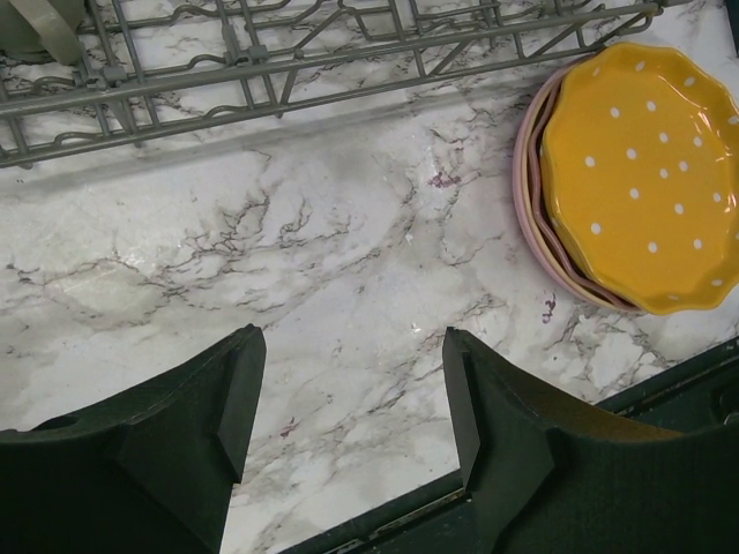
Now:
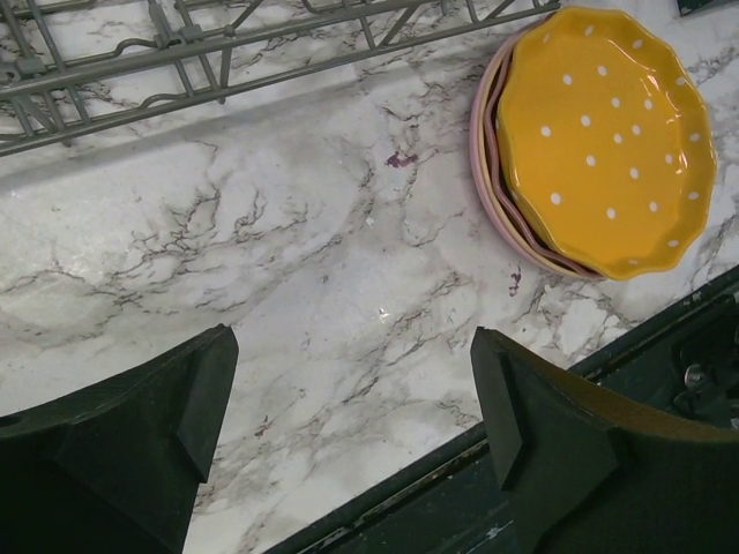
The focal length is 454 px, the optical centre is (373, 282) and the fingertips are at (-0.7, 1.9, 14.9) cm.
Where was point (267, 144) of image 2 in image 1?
[317, 157]
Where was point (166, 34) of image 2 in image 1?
[235, 51]
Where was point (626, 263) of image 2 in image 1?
[666, 298]
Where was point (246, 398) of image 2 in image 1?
[275, 398]
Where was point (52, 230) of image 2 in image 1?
[115, 222]
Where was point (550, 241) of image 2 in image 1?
[587, 270]
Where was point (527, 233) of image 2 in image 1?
[564, 261]
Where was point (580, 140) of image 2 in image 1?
[624, 172]
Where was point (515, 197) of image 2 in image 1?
[555, 223]
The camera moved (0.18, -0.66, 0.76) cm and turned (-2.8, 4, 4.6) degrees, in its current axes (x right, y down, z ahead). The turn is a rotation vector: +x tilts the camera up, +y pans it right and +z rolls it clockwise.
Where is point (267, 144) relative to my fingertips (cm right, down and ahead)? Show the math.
Same point in image 1: (317, 157)
Lens distortion: small
With the camera's turn undone = (317, 157) rotated by (2.8, -4, -4.6) degrees = (272, 137)
Disparity in y = 137 - 144 = -7 px, too small to triangulate
Estimated depth: about 28.7 cm
Right of the camera = (x - centre x) * depth / focal length = (267 - 373) * 28.7 / 454 = -6.7 cm
Down from the camera = (y - centre y) * depth / focal length = (144 - 282) * 28.7 / 454 = -8.7 cm
Offset = (right, down, depth) - fingertips = (-6.7, -8.7, 28.7) - (-0.7, 1.9, 14.9) = (-6.0, -10.6, 13.8) cm
Would closing now pinch that exact spot? no
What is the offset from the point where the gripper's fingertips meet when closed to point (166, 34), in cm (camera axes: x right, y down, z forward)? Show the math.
Same point in image 1: (235, 51)
Lens distortion: small
With the camera's turn undone = (235, 51) rotated by (2.8, -4, -4.6) degrees = (175, 30)
Disparity in x = 175 - 166 = 9 px, too small to triangulate
Estimated depth: about 25.6 cm
Right of the camera: about -11.8 cm
Down from the camera: about -14.2 cm
Offset = (right, down, depth) - fingertips = (-11.8, -14.2, 25.6) - (-0.7, 1.9, 14.9) = (-11.1, -16.1, 10.7) cm
Would closing now pinch that exact spot? no
